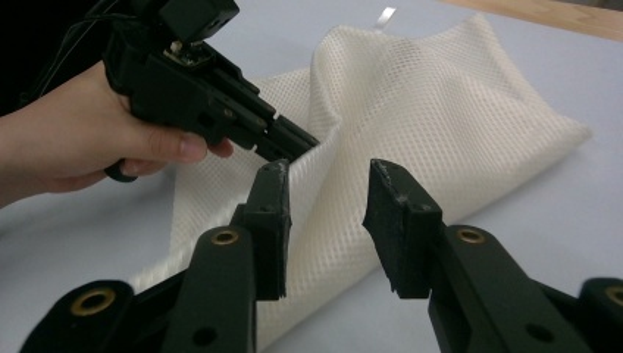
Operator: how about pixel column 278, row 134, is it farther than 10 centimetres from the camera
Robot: yep
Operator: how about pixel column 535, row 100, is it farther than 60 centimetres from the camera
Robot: nope
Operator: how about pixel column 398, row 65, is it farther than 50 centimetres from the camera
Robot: nope
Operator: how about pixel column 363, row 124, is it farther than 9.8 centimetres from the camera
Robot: yep
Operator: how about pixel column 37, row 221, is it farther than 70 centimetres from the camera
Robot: nope
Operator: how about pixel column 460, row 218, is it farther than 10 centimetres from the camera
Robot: yep
